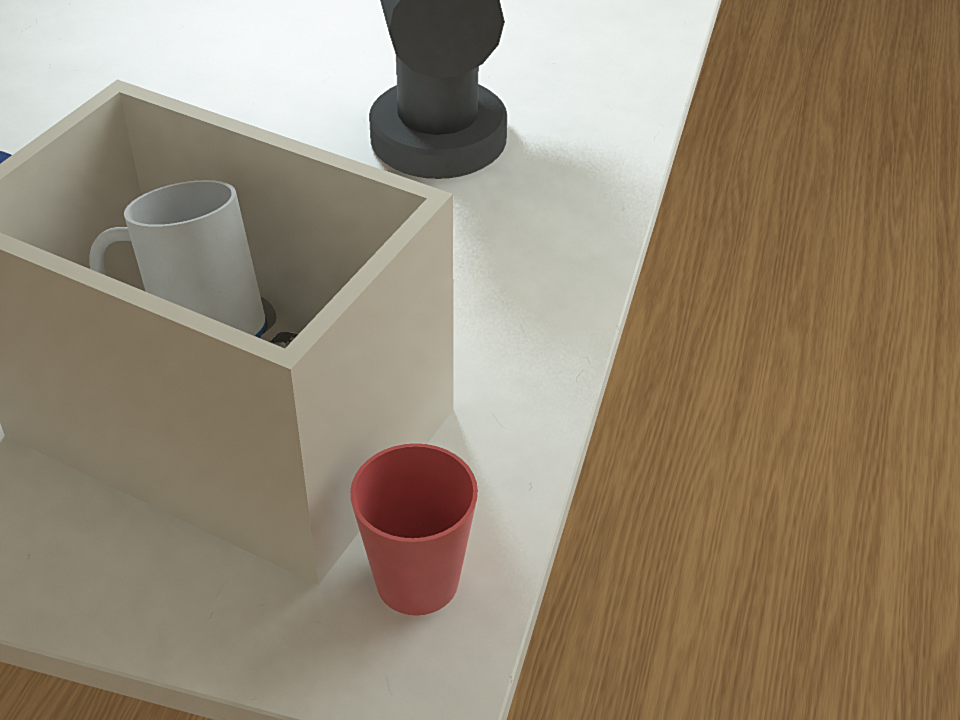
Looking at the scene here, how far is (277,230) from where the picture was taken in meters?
1.00

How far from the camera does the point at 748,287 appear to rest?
2.28m

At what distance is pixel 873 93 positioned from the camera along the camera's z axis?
8.976 ft

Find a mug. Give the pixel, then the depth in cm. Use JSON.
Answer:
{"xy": [192, 251], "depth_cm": 89.5}

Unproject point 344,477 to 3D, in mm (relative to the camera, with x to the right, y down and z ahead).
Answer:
(-95, 83, 906)

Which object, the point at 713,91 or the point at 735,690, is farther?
the point at 713,91

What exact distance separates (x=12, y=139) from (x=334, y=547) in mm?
650

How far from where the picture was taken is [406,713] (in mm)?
858

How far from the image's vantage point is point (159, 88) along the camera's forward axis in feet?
4.57

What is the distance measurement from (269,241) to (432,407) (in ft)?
0.60

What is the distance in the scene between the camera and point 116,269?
41.91 inches

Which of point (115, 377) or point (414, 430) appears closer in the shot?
point (115, 377)

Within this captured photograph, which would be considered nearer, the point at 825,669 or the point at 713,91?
the point at 825,669

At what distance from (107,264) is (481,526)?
37.6 cm

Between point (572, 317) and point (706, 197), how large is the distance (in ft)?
4.60

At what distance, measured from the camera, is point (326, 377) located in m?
0.82

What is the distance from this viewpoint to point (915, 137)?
2.62 meters

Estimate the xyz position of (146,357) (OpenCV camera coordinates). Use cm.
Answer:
(-22.0, -0.2, 85.0)
